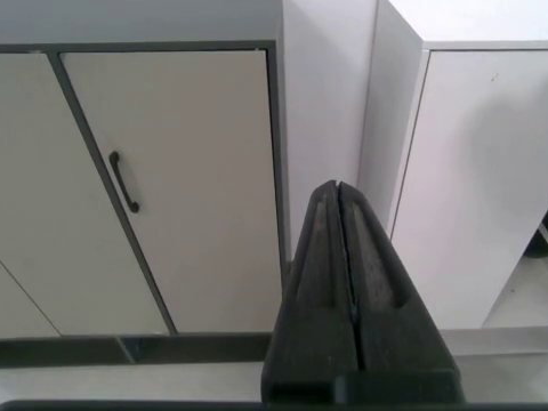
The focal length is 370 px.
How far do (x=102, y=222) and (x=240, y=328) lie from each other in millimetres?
319

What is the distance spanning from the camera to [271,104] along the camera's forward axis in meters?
0.411

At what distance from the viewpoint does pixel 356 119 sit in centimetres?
68.0

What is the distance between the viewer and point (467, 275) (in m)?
0.575

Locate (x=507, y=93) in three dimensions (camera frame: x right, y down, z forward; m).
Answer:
(0.251, -0.121, 0.380)

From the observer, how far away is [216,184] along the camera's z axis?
0.485 meters

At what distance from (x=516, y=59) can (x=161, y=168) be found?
0.414 metres

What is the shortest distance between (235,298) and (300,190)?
27.1cm

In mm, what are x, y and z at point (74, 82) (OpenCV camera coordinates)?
(-208, -129, 410)

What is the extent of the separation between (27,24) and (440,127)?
474 mm

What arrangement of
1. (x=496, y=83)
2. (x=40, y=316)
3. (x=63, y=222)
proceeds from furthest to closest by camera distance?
(x=40, y=316), (x=63, y=222), (x=496, y=83)

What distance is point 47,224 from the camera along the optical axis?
0.543 meters

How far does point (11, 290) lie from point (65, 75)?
424mm

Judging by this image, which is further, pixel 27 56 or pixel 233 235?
pixel 233 235

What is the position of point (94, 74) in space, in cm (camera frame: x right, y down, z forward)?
(-18.5, -13.5, 40.3)

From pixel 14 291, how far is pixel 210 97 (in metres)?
0.503

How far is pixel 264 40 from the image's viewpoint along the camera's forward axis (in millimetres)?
370

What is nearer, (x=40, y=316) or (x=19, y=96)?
(x=19, y=96)

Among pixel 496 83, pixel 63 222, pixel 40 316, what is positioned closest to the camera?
pixel 496 83

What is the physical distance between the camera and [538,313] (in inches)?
27.40

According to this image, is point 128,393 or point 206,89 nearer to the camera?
point 206,89

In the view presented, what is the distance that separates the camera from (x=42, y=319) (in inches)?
27.58

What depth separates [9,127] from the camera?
44.6 cm
